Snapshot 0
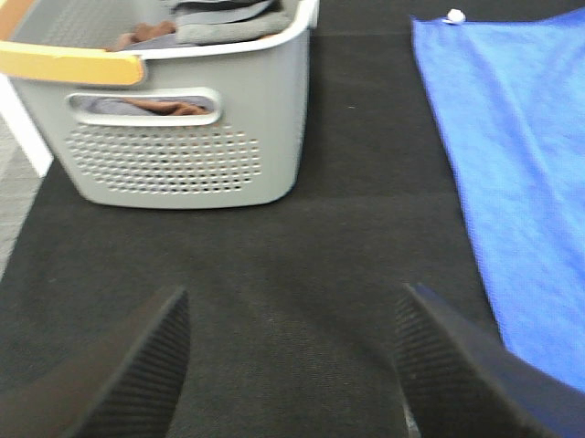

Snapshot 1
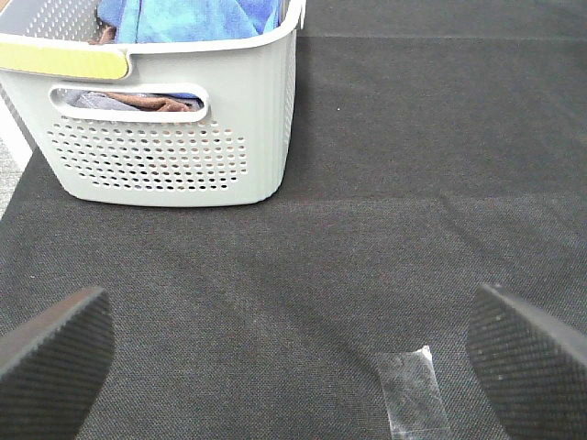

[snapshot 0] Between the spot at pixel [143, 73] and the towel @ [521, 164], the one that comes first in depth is the spot at pixel [143, 73].
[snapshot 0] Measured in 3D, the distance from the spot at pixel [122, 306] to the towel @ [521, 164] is 16.9 inches.
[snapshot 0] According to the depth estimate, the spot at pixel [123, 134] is 14.8 inches from the camera.
